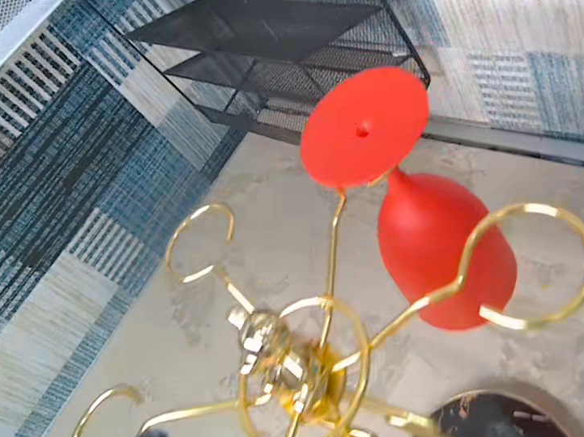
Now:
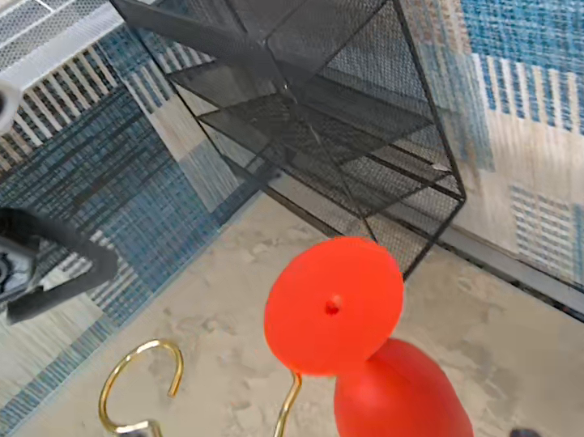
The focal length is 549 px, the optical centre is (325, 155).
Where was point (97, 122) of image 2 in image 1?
[69, 102]
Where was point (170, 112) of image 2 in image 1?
[138, 79]
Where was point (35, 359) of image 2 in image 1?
[64, 342]
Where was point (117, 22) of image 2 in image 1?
out of view
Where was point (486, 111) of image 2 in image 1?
out of view
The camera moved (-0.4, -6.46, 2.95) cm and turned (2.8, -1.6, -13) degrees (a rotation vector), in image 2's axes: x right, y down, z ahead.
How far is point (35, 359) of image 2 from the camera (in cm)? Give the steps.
Match in image 1: (64, 342)
Lens distortion: small, but non-square pixels can throw off triangulation
Depth ≈ 77.5 cm
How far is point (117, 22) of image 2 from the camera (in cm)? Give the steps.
Match in image 1: out of view, so can't triangulate
Depth ≈ 62.0 cm
